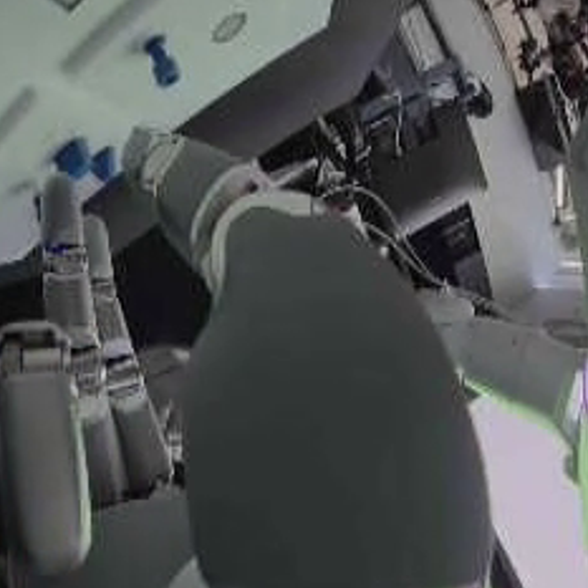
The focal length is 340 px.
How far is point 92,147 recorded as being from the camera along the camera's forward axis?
0.199m

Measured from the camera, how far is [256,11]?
0.185 m

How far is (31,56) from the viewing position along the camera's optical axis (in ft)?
0.325

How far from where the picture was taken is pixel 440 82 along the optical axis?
1.348m

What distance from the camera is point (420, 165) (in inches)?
57.38

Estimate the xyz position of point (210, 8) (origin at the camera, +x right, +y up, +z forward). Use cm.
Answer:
(-3.6, 12.1, 15.3)

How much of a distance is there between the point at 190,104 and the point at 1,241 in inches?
8.10

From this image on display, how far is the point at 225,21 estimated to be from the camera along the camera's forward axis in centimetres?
17.3

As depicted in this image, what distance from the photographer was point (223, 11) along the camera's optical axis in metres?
0.162

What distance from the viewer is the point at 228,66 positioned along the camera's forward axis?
0.769 ft

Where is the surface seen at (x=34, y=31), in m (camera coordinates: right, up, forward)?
(-0.094, 0.085, 0.090)

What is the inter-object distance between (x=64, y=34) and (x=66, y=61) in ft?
0.057

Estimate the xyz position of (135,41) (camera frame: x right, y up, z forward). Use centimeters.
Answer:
(-7.1, 10.1, 13.6)

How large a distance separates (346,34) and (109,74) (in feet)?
0.882

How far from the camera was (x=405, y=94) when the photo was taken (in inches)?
52.79
